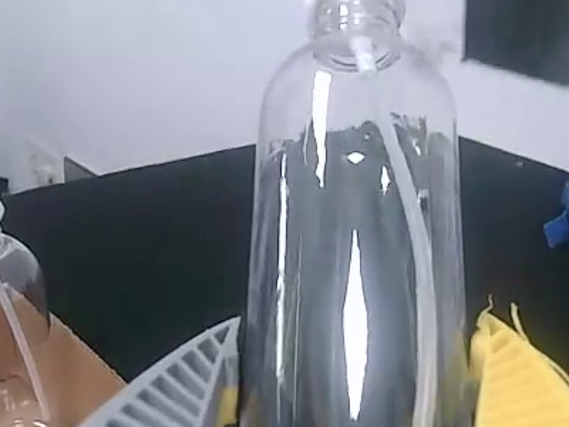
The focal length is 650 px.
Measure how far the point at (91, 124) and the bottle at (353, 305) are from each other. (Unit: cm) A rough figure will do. Close to 138 cm.
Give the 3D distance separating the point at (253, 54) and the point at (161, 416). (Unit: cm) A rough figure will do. ~96 cm
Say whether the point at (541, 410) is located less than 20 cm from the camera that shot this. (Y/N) Y
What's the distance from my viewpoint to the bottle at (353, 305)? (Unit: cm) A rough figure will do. Somewhere near 11 cm.
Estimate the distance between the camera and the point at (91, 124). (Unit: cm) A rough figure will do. Approximately 141 cm.
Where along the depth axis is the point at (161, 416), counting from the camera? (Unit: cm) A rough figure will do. The depth is 10 cm.
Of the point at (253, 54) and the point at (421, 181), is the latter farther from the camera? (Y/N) N
